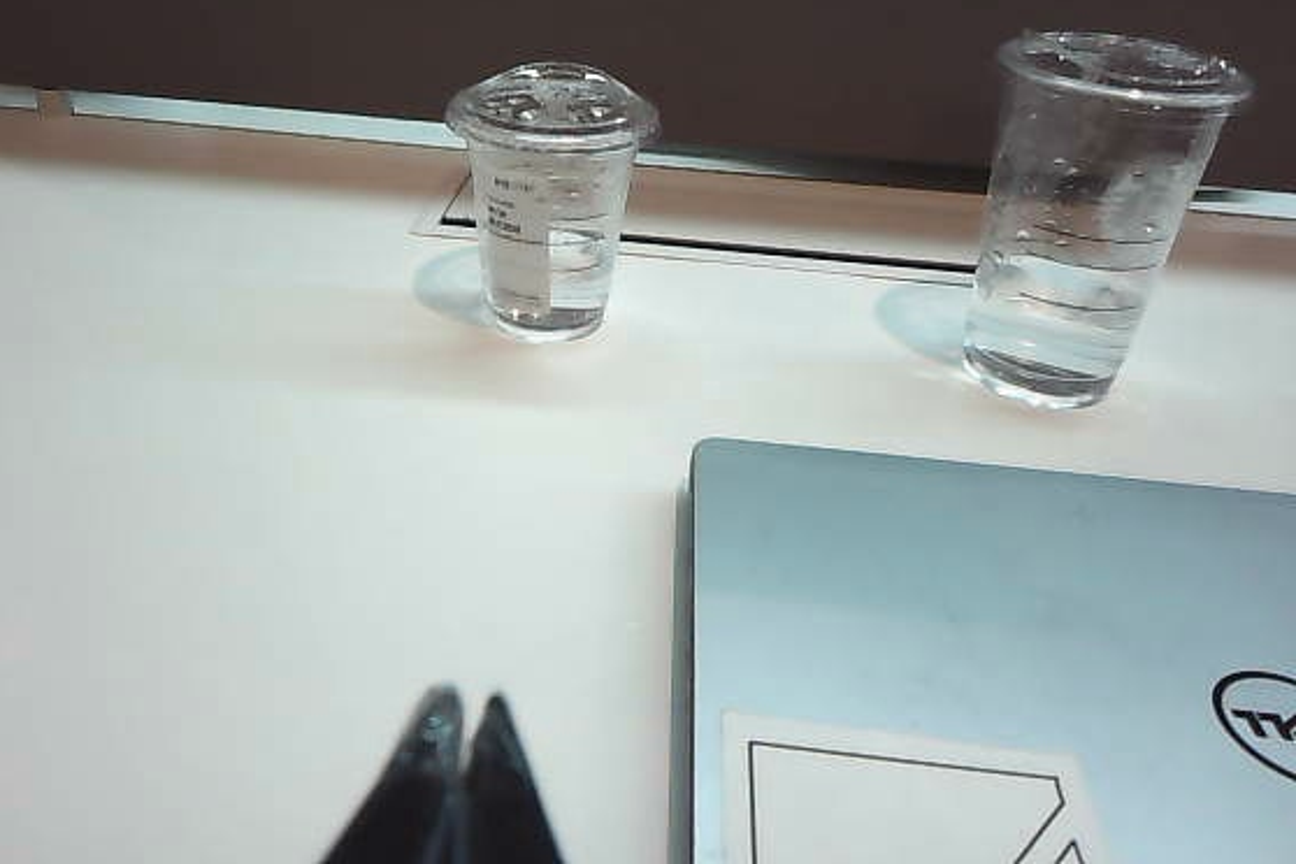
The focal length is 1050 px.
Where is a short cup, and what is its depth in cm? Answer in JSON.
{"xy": [549, 203], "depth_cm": 46.1}
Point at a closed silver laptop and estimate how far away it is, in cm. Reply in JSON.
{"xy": [992, 653], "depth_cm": 30.5}
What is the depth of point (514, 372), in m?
0.47
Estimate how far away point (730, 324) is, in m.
0.53
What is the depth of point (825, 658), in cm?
30.0
